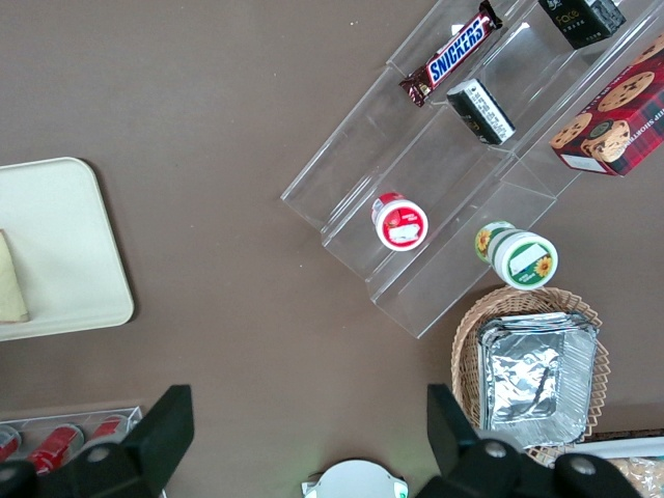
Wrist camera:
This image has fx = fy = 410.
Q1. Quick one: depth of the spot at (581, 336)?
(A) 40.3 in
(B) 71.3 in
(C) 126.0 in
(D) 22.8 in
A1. D

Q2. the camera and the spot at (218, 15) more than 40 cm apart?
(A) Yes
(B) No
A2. A

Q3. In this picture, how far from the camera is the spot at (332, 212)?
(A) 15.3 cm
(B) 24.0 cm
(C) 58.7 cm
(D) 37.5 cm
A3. C

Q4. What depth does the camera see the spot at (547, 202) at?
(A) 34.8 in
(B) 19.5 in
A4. B

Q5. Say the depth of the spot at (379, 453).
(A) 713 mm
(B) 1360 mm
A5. A

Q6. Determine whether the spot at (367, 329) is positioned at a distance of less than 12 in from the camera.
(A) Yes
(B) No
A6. B

